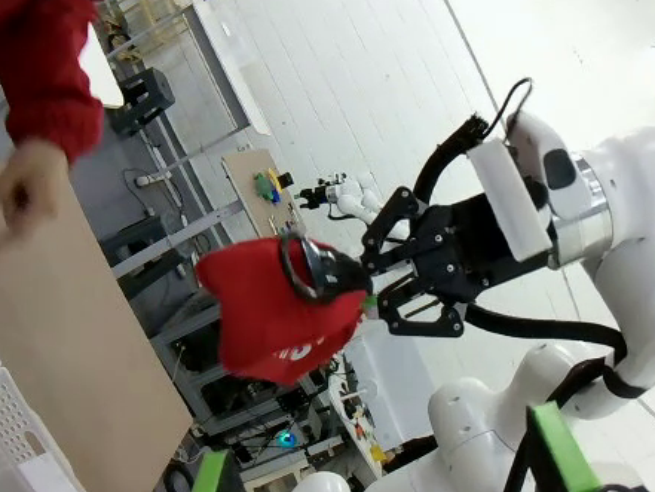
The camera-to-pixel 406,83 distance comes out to 13.1 feet.
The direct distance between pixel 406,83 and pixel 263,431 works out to 8.9 feet.
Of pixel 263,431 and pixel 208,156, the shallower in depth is pixel 263,431.
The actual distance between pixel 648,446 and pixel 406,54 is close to 11.0 feet.
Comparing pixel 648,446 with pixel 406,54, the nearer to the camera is pixel 648,446.
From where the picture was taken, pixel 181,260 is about 10.4 feet away.
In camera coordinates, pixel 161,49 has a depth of 14.0 feet.
